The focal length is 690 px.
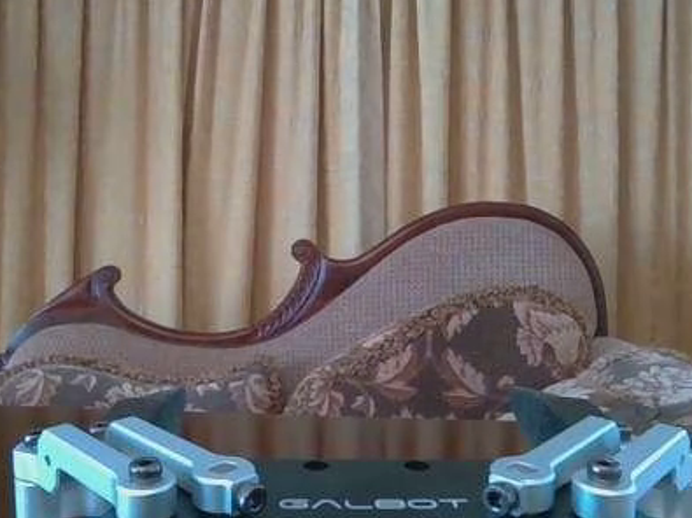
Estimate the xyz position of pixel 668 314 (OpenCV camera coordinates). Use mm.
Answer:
(1128, 193, 2449)

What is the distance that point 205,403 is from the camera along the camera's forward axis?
5.399 ft

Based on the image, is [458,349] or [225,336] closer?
[458,349]

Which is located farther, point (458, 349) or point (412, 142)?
point (412, 142)

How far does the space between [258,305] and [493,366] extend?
1.080m

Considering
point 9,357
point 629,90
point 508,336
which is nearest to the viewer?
point 508,336

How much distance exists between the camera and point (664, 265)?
8.005ft

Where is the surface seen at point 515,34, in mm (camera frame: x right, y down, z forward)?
(594, -790, 2406)

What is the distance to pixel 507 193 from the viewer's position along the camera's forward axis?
239.2 cm

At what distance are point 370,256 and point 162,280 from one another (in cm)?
87.5

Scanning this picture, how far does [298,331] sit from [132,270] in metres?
0.875

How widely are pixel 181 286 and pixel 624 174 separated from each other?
1.590 m

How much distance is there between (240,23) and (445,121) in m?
0.804

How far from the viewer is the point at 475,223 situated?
1.863 m

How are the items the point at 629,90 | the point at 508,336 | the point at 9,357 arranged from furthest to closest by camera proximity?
1. the point at 629,90
2. the point at 9,357
3. the point at 508,336

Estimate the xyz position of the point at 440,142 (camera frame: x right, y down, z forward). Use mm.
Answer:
(328, -407, 2397)

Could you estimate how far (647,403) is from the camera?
4.181 feet

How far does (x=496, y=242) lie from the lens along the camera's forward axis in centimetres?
183.8

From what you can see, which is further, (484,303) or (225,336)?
(225,336)

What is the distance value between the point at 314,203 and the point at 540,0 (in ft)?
3.485

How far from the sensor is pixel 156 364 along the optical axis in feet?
5.880

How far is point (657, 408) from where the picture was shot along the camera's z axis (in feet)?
4.036

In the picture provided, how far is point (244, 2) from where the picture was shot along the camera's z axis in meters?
2.400
